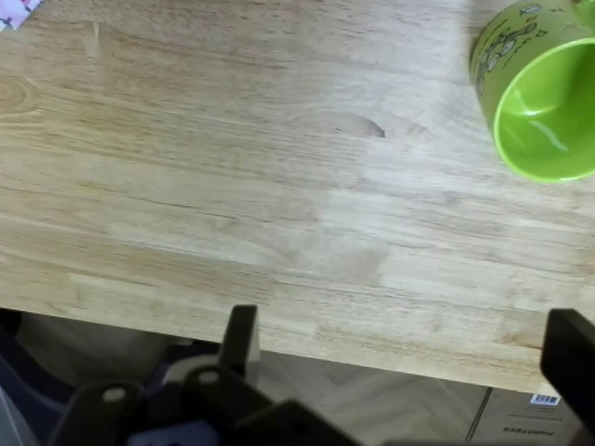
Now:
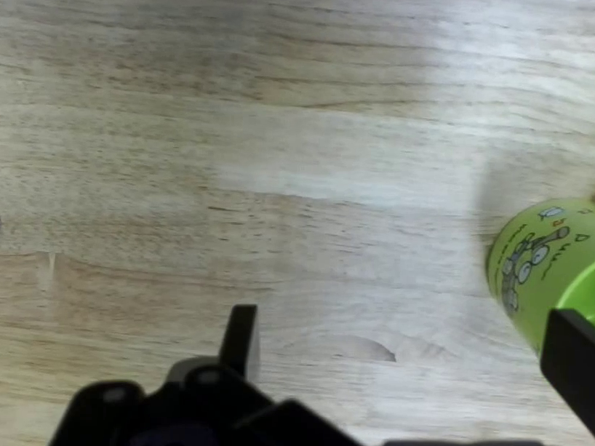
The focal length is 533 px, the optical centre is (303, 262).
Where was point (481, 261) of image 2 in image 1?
[467, 52]
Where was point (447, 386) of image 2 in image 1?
[424, 161]
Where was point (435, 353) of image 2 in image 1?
[417, 132]
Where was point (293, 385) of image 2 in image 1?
[298, 152]
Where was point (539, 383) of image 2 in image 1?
[501, 163]
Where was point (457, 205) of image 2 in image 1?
out of view
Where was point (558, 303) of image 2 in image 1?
[508, 88]
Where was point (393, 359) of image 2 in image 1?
[382, 135]
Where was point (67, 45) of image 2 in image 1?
out of view
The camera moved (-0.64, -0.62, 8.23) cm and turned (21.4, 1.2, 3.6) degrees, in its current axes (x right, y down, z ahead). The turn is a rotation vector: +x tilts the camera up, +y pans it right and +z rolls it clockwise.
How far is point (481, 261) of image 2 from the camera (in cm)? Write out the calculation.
Same point in image 1: (467, 52)
Lens distortion: small
Corrected for the turn = (467, 52) rotated by (-21.4, -1.2, -3.6) degrees = (437, 253)
Disparity in x = 437 - 481 = -44 px
Pixels from centre = 437 - 303 = 134 px
Depth = (focal length * move right - pixels from centre * move ahead) / disparity = (533 * (-0.64) - 134 * 8.23) / (-44) = (-341.12 - 1102.82) / (-44) = -1443.94 / (-44) = 32.8 cm
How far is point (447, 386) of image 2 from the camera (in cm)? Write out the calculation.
Same point in image 1: (424, 161)
Lens distortion: small
Corrected for the turn = (424, 161) rotated by (-21.4, -1.2, -3.6) degrees = (412, 355)
Disparity in x = 412 - 447 = -35 px
Pixels from centre = 412 - 303 = 109 px
Depth = (focal length * move right - pixels from centre * move ahead) / disparity = (533 * (-0.64) - 109 * 8.23) / (-35) = (-341.12 - 897.07) / (-35) = -1238.19 / (-35) = 35.4 cm
